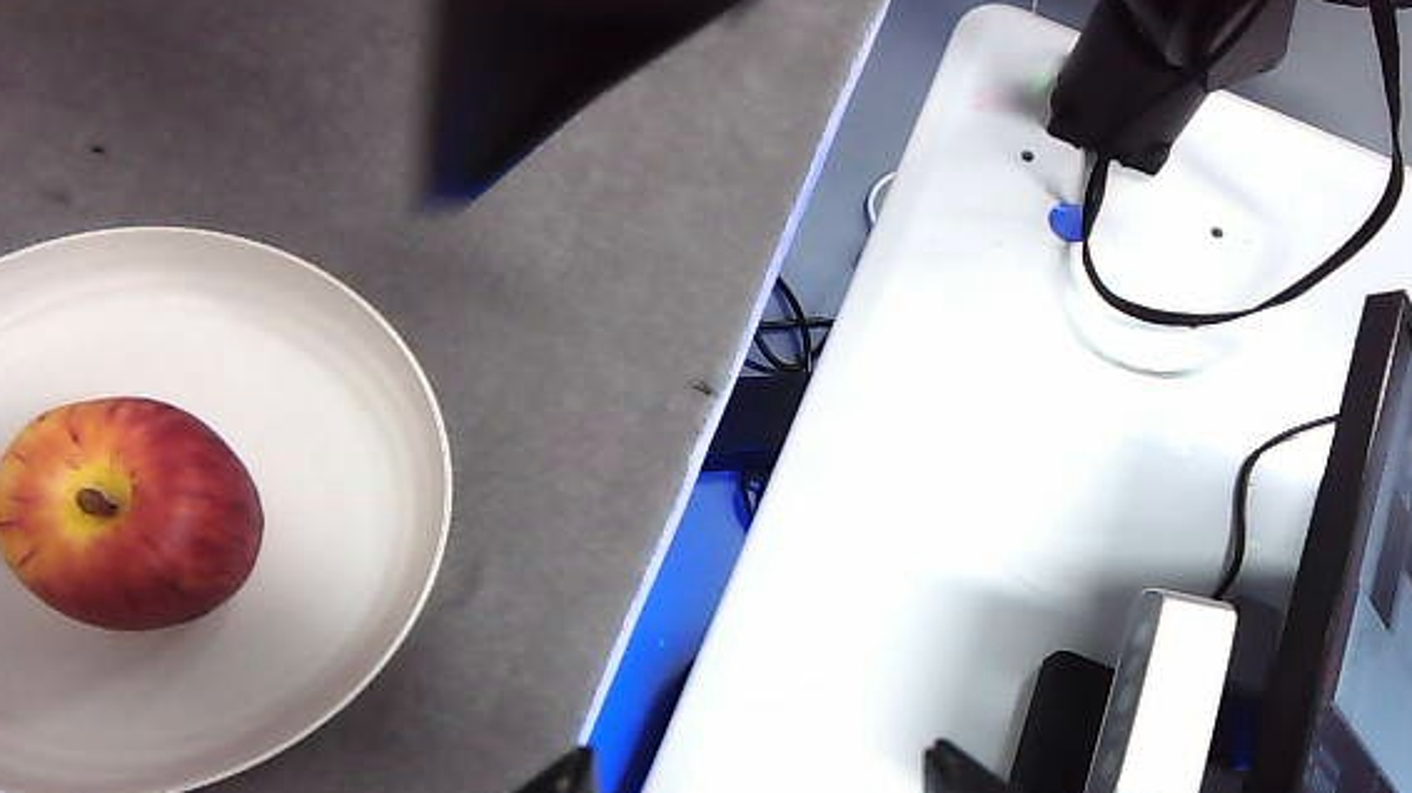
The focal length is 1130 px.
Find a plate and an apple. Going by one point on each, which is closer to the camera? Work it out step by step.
Plate: at (213, 325), depth ~ 40.9 cm
Apple: at (125, 512), depth ~ 33.2 cm
Compare the depths: 33.2 < 40.9
Closer: apple
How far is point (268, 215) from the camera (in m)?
0.436
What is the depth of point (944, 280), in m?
0.493
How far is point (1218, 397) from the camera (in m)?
0.495
